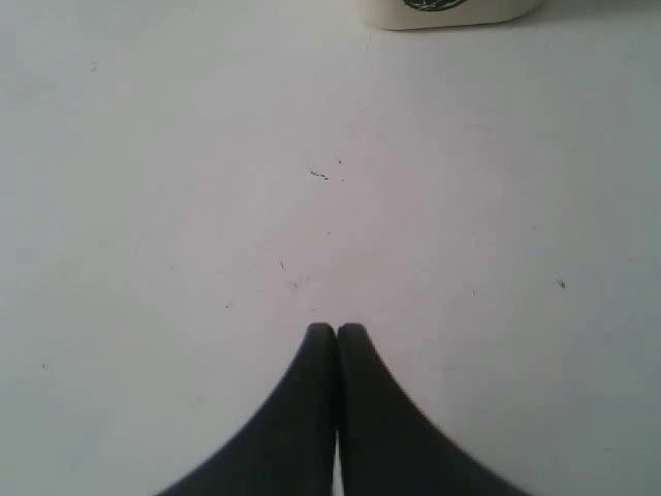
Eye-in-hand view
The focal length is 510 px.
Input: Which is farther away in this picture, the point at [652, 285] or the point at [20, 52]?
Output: the point at [20, 52]
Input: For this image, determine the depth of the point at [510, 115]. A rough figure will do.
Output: around 13 inches
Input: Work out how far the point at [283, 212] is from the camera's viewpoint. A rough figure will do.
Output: around 12 inches
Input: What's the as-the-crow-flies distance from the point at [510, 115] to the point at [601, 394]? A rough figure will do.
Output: around 7 inches
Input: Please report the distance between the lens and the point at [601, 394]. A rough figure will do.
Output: around 8 inches
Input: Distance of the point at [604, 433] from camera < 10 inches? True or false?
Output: true
